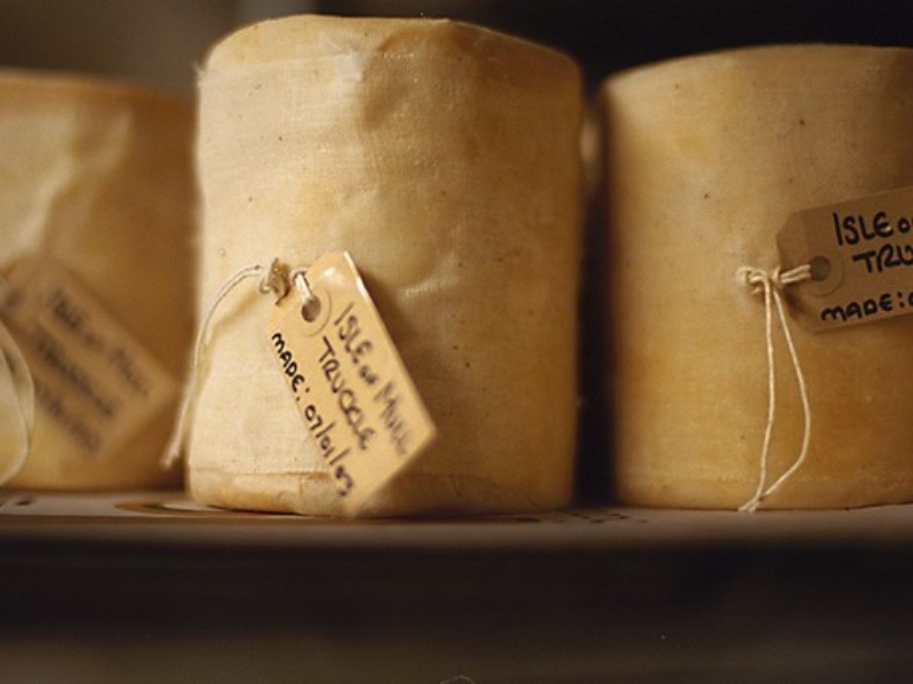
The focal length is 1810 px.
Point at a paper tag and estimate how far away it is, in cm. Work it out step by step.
Position in the image: (348, 382)
Opposite edges: (309, 269), (383, 484)
Size in pixels = √((383 − 309)² + (484 − 269)²) = 227 px
Actual size ≈ 5.8 cm
Distance from the camera = focal length × actual size / size in pixels = 1810 × 5.8 / 227 = 46.2 cm
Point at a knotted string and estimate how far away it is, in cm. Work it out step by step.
Position in the image: (776, 300)
Opposite edges: (776, 489), (779, 268)
Size in pixels = √((779 − 776)² + (489 − 268)²) = 221 px
Actual size ≈ 5.9 cm
Distance from the camera = focal length × actual size / size in pixels = 1810 × 5.9 / 221 = 48.3 cm
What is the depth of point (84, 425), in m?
0.554
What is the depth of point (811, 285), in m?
0.484
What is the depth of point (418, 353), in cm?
46.9
